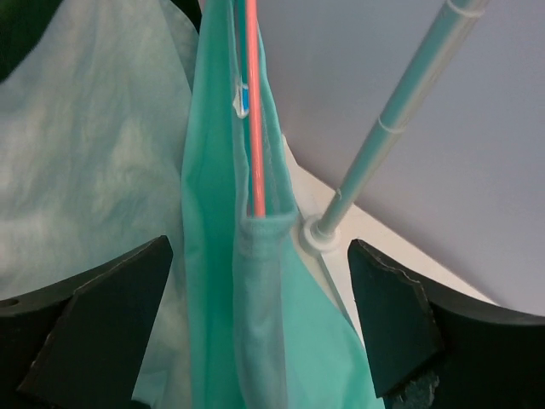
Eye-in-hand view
From the end effector fingertips to the white cloth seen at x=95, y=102 it is fourteen centimetres.
